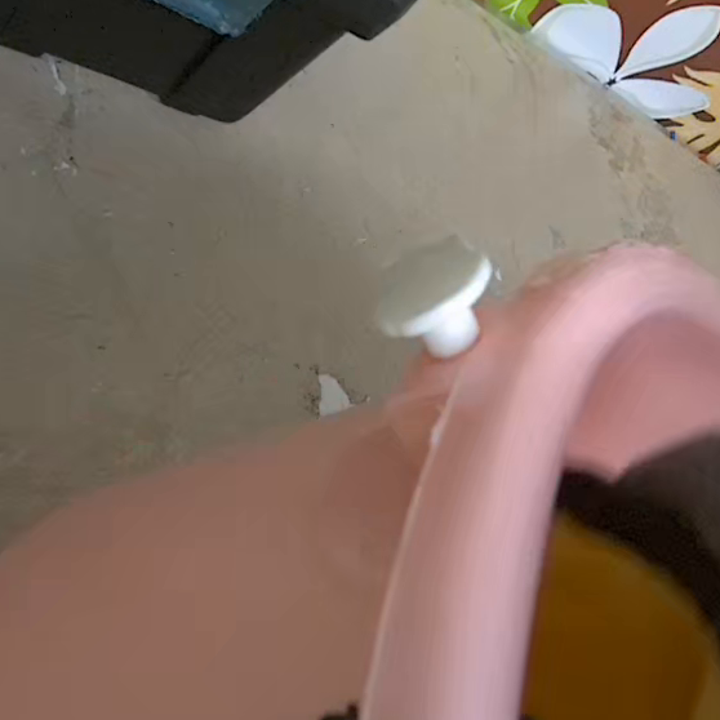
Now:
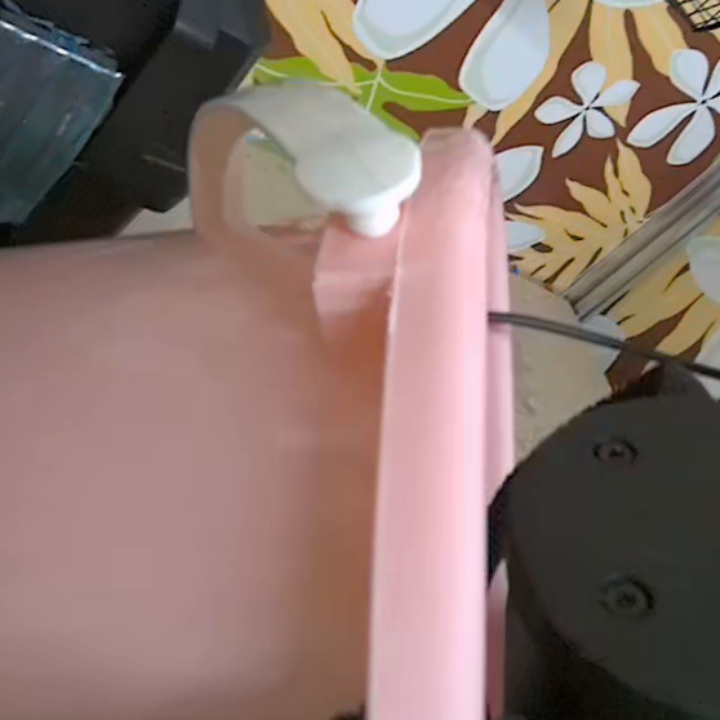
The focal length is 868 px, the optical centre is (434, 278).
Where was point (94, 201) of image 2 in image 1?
[308, 21]
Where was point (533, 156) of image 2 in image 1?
[714, 18]
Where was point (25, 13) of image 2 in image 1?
out of view
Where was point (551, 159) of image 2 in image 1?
out of view
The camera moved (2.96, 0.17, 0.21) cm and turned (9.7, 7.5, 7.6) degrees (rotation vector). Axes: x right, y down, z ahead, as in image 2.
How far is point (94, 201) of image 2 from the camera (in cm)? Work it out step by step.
In image 1: (308, 21)
Lens distortion: small, but non-square pixels can throw off triangulation
Depth by eye: about 33.1 cm
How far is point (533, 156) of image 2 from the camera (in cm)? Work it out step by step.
In image 1: (714, 18)
Lens distortion: small, but non-square pixels can throw off triangulation
Depth by eye: about 81.8 cm
